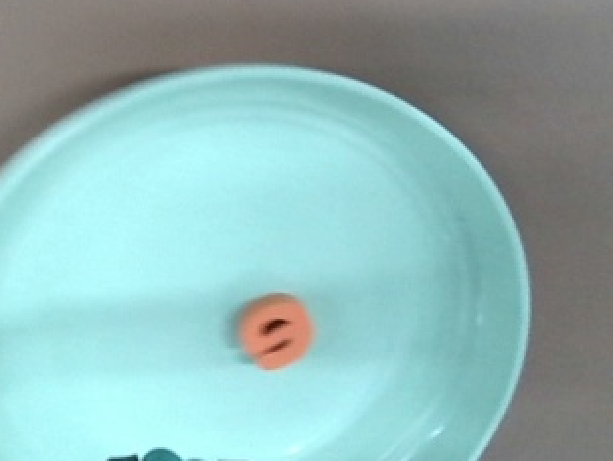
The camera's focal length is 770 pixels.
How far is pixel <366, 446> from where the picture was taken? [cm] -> 29.8 centimetres
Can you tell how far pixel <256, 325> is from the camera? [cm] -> 26.5 centimetres
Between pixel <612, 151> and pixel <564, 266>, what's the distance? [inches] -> 1.8 inches
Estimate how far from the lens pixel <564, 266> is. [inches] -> 11.8 inches
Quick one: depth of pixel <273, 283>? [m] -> 0.265 metres
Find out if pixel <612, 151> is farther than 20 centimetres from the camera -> Yes
